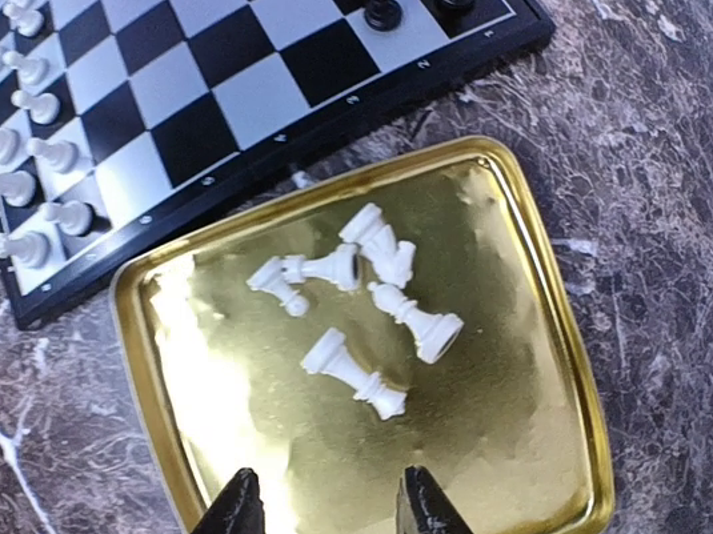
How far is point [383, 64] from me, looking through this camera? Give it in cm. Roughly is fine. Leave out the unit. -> 17
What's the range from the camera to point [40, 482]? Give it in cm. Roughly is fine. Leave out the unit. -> 19
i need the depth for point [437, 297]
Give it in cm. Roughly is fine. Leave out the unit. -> 17
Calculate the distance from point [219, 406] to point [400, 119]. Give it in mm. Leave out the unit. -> 142
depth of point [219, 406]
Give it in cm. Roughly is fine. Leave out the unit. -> 18
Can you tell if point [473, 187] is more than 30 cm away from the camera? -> no
